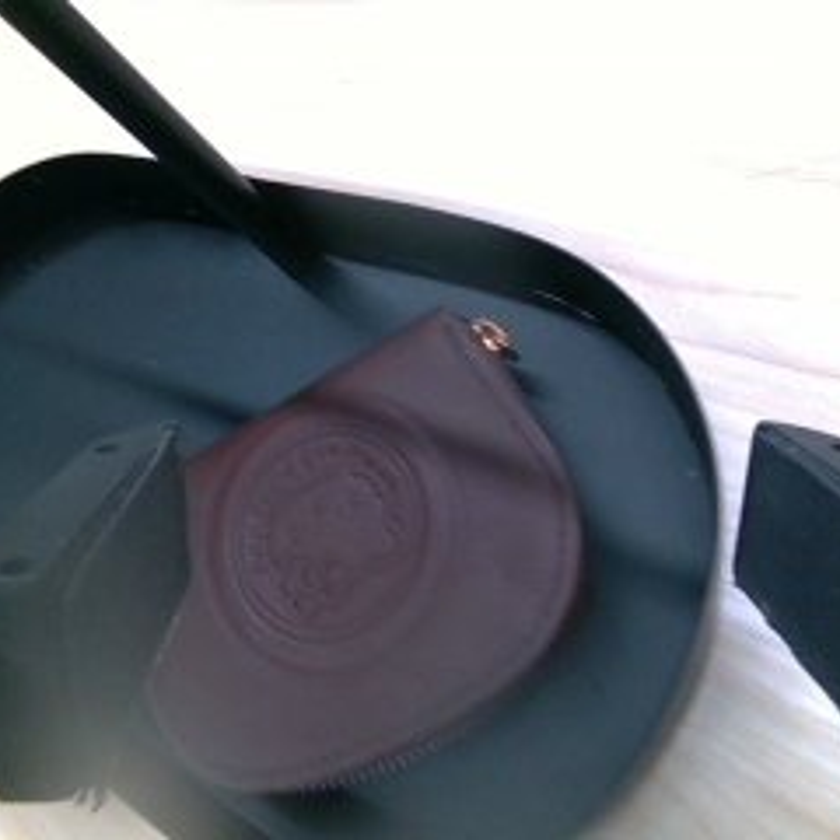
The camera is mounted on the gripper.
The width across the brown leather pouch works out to four inches.
